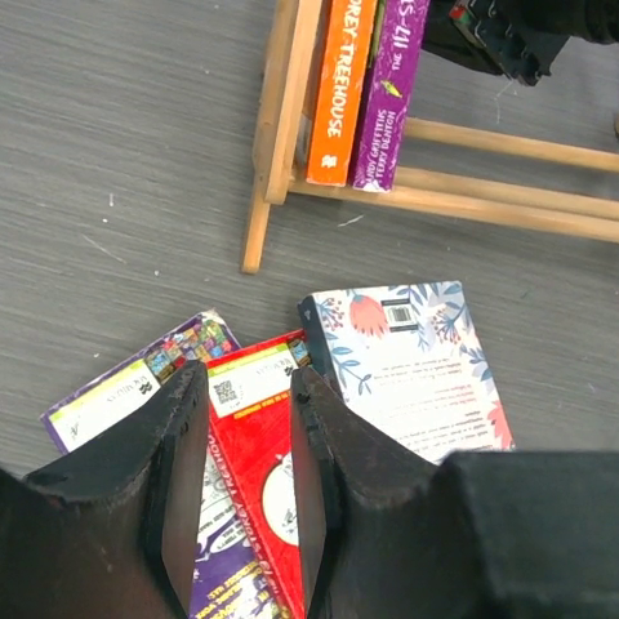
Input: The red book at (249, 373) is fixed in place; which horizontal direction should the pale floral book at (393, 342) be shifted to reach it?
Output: left
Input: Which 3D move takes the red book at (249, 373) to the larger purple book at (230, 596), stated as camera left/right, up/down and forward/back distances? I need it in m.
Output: 0.011 left, then 0.130 down, then 0.012 back
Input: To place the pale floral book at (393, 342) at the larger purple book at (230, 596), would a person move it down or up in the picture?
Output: down
